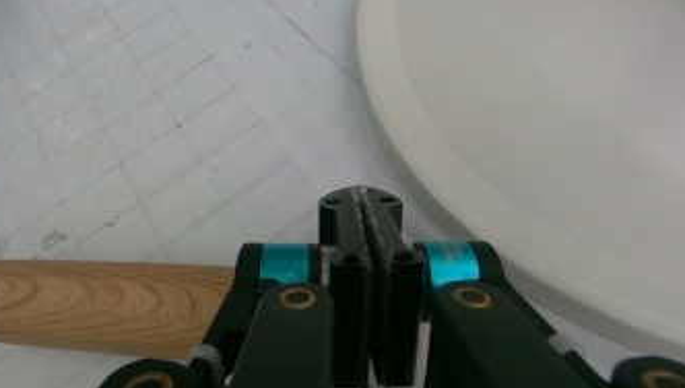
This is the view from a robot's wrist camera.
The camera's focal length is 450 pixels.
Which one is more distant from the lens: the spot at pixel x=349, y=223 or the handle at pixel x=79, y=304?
The handle at pixel x=79, y=304 is the farther one.
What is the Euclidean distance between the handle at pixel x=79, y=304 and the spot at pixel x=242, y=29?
About 11.5 centimeters.
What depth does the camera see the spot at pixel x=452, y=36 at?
13.9 centimeters or so.
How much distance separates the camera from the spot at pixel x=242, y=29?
That's 17.1 centimeters.
